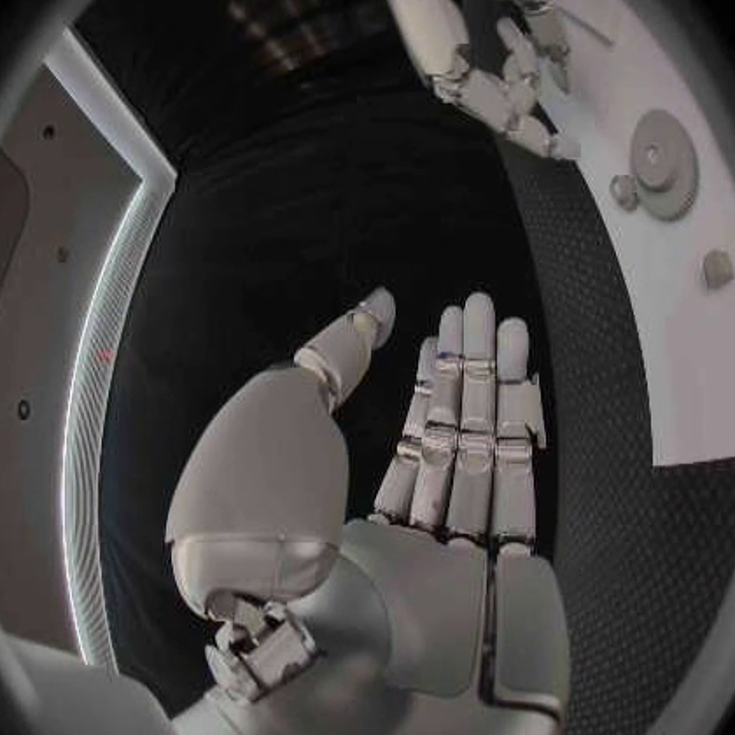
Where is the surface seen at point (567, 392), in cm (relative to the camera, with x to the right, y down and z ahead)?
(22.6, 1.9, 21.5)

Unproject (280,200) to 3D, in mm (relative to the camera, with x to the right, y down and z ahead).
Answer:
(-353, -560, 870)

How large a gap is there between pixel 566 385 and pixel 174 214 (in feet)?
6.01

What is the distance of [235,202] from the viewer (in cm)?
95.0

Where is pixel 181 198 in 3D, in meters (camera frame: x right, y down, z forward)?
(-1.172, -0.887, 1.111)

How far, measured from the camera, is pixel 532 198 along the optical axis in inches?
10.64

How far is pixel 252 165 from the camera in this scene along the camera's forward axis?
3.306ft

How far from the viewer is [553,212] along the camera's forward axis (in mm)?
224

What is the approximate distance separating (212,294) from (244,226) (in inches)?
10.82

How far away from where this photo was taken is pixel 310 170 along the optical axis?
35.01 inches

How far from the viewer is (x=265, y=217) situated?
865 mm

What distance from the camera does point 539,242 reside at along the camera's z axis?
0.870ft

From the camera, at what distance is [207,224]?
3.137 feet

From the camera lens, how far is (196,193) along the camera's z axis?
42.15 inches

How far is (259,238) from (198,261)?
0.35 meters
